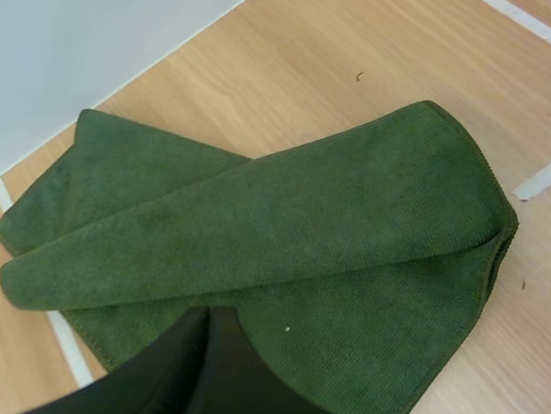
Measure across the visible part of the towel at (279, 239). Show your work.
True span ~ 33.8 cm
Edges: (57, 160), (480, 312)
Span in the image = sqrt((480 - 57)**2 + (312 - 160)**2) = 449 px
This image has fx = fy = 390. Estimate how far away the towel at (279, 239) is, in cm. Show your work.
Distance from the camera = focal length * true span / span in the image = 390 * 33.8 / 449 = 29.4 cm
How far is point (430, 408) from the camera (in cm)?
23.3
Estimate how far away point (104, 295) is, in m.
0.27
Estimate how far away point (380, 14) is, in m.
0.34
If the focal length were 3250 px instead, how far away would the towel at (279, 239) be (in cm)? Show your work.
Distance from the camera = focal length * true span / span in the image = 3250 * 33.8 / 449 = 244.7 cm
